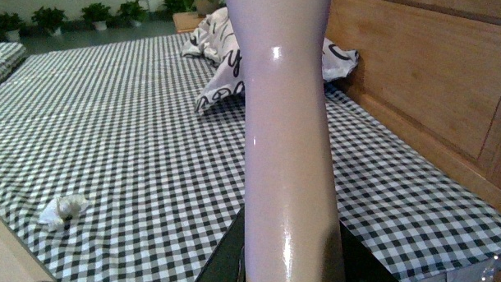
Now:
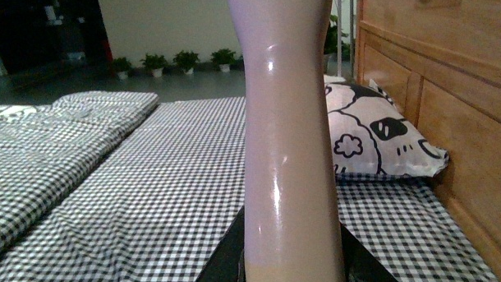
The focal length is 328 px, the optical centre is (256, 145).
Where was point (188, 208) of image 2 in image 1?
[97, 148]
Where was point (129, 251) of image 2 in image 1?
[31, 203]
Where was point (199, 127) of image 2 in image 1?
[88, 73]
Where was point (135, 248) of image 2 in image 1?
[38, 199]
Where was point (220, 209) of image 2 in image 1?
[137, 142]
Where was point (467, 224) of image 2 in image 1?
[380, 112]
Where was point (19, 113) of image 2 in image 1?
out of view
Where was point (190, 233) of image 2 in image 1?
[108, 169]
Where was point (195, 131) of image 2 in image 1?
[83, 76]
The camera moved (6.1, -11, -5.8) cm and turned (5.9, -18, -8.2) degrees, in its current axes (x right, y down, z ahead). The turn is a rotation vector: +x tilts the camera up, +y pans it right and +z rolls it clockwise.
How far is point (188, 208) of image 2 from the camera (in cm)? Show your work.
In image 1: (97, 148)
Lens distortion: small
Corrected for the turn = (97, 148) rotated by (-5.9, 18, 8.2) degrees = (209, 166)
Shift in y = 166 - 208 = -42 px
Pixels from centre = 166 - 145 = 21 px
Depth = (focal length * move down - pixels from centre * move ahead) / shift = (328 * (-11) - 21 * (-5.8)) / (-42) = (-3608 - (-121.8)) / (-42) = -3486.2 / (-42) = 83.0 cm
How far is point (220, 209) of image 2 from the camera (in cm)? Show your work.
In image 1: (137, 142)
Lens distortion: small
Corrected for the turn = (137, 142) rotated by (-5.9, 18, 8.2) degrees = (244, 166)
Shift in y = 166 - 209 = -43 px
Pixels from centre = 166 - 145 = 21 px
Depth = (focal length * move down - pixels from centre * move ahead) / shift = (328 * (-11) - 21 * (-5.8)) / (-43) = (-3608 - (-121.8)) / (-43) = -3486.2 / (-43) = 81.1 cm
